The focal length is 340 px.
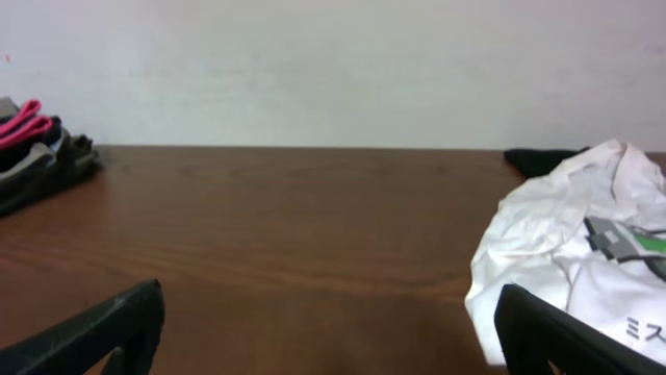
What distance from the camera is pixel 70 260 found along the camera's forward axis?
37.5 centimetres

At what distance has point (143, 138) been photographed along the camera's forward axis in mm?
675

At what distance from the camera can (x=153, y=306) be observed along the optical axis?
0.09 meters

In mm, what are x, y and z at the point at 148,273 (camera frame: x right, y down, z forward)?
(-191, 92, 353)

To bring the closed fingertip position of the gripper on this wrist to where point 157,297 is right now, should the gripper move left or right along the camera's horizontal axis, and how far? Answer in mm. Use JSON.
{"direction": "left", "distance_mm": 48}

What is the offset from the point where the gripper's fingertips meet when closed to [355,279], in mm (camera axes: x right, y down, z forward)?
(25, 58, 239)

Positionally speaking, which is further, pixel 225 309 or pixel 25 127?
pixel 25 127

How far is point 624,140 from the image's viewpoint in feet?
1.83

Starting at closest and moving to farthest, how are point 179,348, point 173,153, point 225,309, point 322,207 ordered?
point 179,348, point 225,309, point 322,207, point 173,153

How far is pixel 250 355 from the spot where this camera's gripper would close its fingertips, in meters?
0.21

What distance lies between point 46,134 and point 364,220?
487 mm

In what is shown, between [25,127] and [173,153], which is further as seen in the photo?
[173,153]

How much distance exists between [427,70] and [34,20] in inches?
26.77

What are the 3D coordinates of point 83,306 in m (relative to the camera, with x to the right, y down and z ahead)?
(-0.233, 0.114, 0.317)

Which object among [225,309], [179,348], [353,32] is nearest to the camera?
[179,348]

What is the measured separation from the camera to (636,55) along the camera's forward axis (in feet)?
1.63

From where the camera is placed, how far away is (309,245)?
38.4 centimetres

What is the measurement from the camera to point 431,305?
0.991 ft

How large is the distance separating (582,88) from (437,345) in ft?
1.62

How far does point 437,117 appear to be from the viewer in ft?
1.90

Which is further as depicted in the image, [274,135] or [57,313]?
[274,135]

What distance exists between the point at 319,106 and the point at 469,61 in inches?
9.97

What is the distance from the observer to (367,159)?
57.3 centimetres

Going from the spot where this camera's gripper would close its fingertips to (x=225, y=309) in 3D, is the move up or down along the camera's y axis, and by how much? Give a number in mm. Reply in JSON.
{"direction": "down", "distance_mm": 78}

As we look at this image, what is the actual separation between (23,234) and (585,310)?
0.61 m

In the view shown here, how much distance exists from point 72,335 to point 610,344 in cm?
10.2

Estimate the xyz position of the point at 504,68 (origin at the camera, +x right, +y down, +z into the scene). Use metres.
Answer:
(0.274, -0.185, 0.527)
